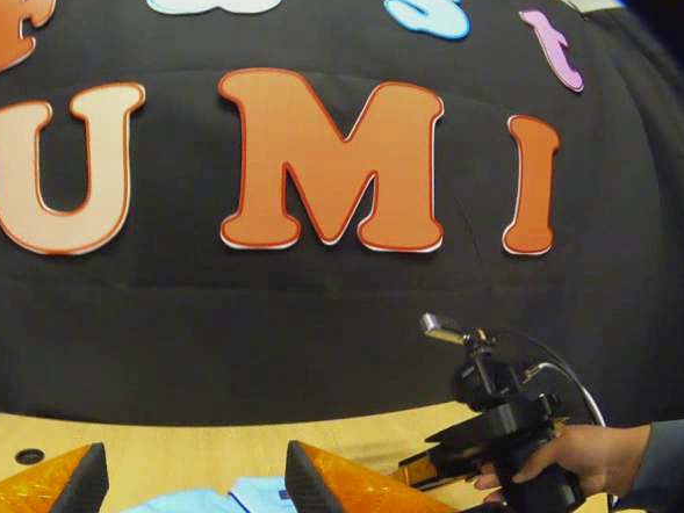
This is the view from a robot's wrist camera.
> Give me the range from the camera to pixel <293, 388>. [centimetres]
64.2 cm from the camera.
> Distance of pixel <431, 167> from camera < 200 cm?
Yes.
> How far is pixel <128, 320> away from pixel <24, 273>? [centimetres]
The distance is about 22.2 cm.
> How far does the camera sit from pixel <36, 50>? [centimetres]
Approximately 40.6 cm.
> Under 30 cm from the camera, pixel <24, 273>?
No.
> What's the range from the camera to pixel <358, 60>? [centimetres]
Depth: 55.8 cm.
